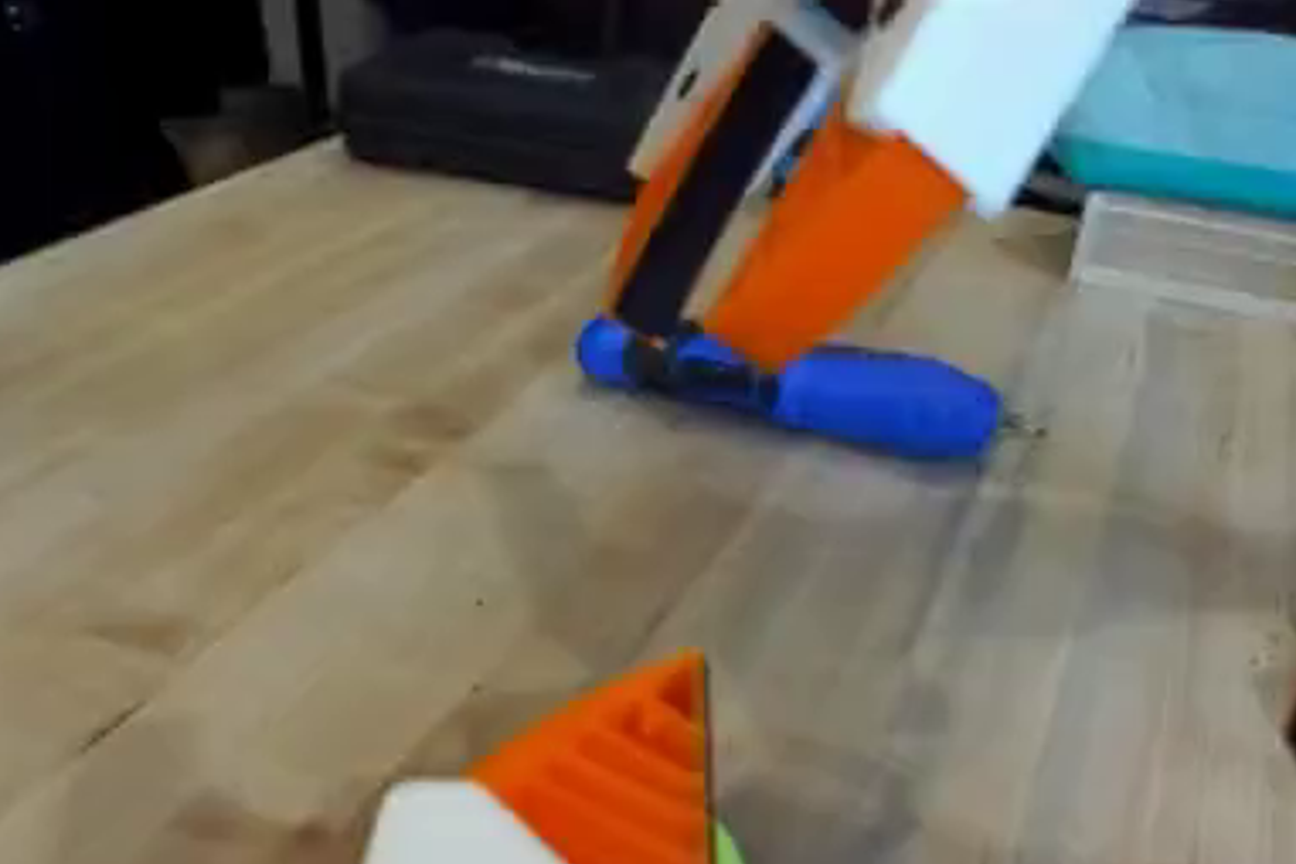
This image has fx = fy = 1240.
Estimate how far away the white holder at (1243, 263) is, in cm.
75.2
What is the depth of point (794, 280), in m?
0.26
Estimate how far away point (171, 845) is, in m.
0.36
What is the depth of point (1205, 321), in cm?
77.5
